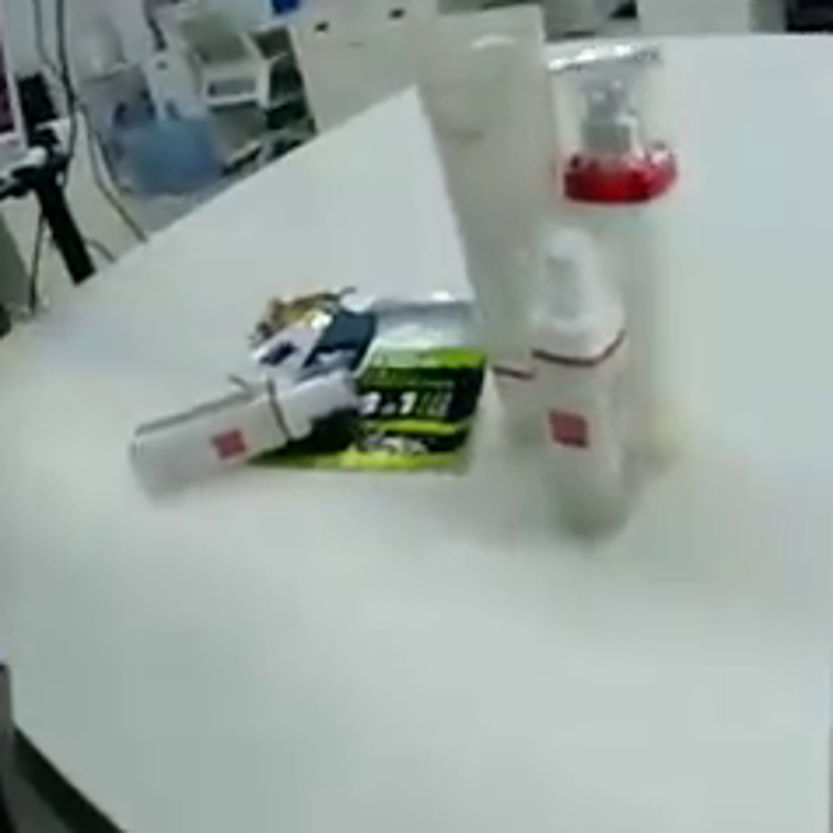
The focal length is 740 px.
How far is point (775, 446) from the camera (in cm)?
28.4
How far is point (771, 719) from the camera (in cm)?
18.4
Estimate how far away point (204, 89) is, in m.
3.533
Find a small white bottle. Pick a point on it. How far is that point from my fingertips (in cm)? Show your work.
Where the fingertips would meet: at (482, 634), depth ≈ 12.8 cm
Small white bottle: at (579, 330), depth ≈ 23.1 cm
Forward = object depth - fingertip depth = 23.1 - 12.8 = 10.3 cm
Right of the fingertips ≈ 3.9 cm
Down from the fingertips ≈ -5.7 cm
Distance = √(forward² + right² + down²) = √(10.3² + 3.9² + (-5.7)²) = 12.4 cm
